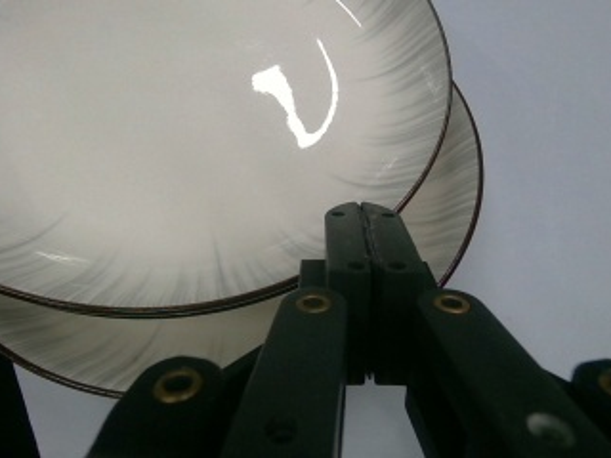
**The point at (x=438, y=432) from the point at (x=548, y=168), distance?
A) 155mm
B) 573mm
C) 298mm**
A) 155mm

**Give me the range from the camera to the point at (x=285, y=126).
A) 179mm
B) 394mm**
A) 179mm

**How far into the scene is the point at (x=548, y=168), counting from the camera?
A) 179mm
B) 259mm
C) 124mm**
A) 179mm

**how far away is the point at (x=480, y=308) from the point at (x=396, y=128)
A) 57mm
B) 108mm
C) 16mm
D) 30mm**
B) 108mm

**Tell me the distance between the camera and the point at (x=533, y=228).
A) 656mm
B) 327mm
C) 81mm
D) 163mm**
D) 163mm

